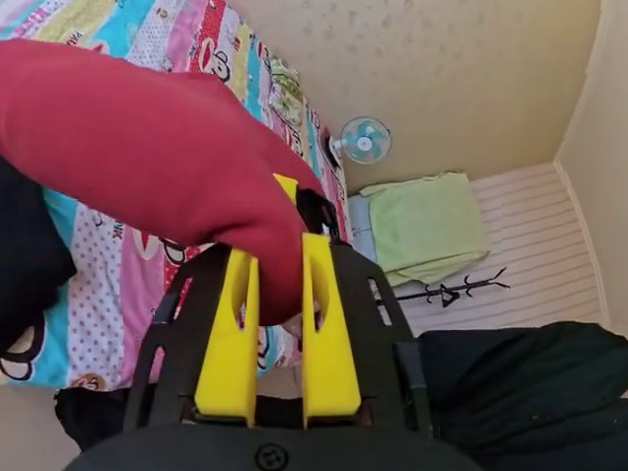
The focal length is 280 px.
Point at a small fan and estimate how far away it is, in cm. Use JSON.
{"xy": [363, 139], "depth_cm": 157.8}
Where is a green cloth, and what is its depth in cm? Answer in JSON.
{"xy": [424, 224], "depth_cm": 217.2}
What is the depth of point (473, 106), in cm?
152.0
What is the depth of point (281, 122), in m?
1.202
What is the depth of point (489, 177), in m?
2.287
